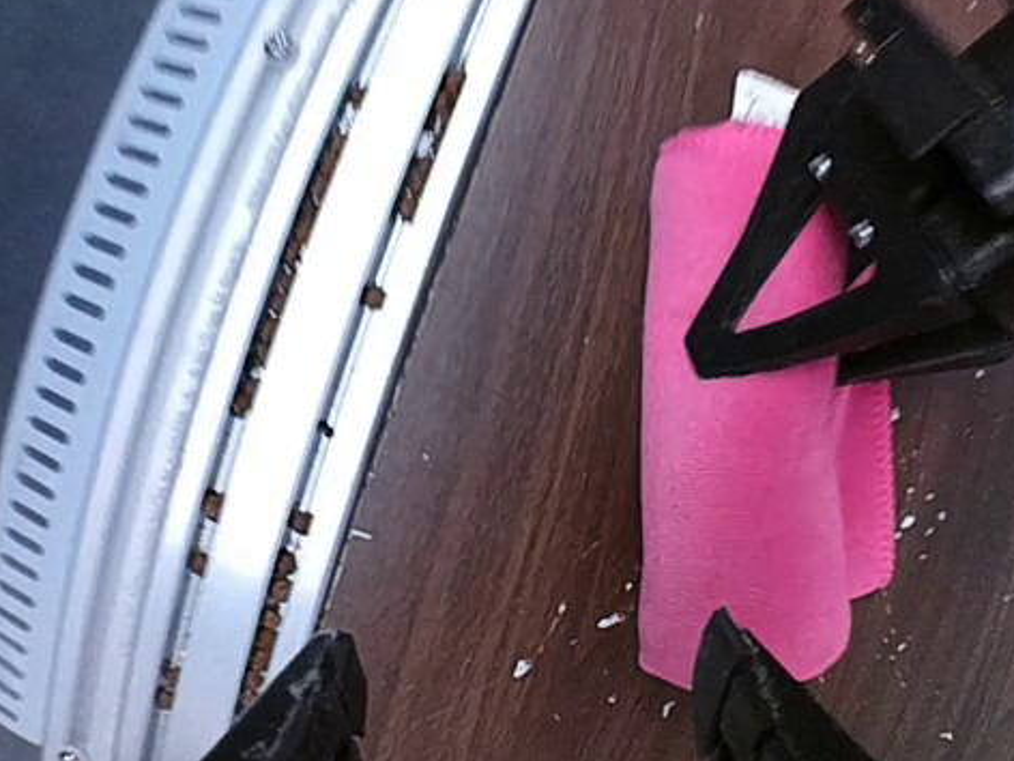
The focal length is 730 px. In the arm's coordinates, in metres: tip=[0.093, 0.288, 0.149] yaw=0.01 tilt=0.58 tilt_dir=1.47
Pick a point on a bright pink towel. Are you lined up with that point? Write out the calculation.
Bright pink towel: at (770, 471)
Spot straight below the gripper: (500, 521)
Gap right in the image ~ 0.067 m
Gap up in the image ~ 0.017 m
Image right, in the arm's axes = (cos(yaw), sin(yaw)) = (cos(0.01), sin(0.01)) = (1.000, 0.010)
Image up, in the arm's axes = (-sin(yaw), cos(yaw)) = (-0.010, 1.000)
Move = gap right * image right + gap up * image up = 0.067 * (1.000, 0.010) + 0.017 * (-0.010, 1.000) = (0.067, 0.018) m
Target = tip + move = (0.093, 0.288) + (0.067, 0.018) = (0.160, 0.306) m
Length of the move = sqrt(0.067**2 + 0.018**2) = 0.069 m
Lined up (within 0.02 m)? 0.069 >= 0.02, so no
